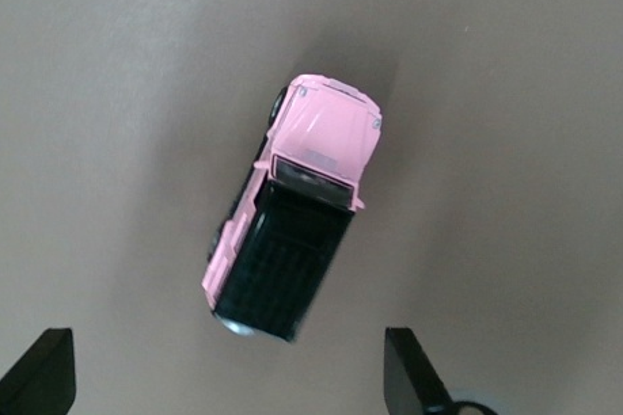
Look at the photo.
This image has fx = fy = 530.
<question>How far from the tips of my gripper is the toy at 276,243?
[a] 9.6 centimeters
[b] 6.6 centimeters</question>
<answer>[b] 6.6 centimeters</answer>
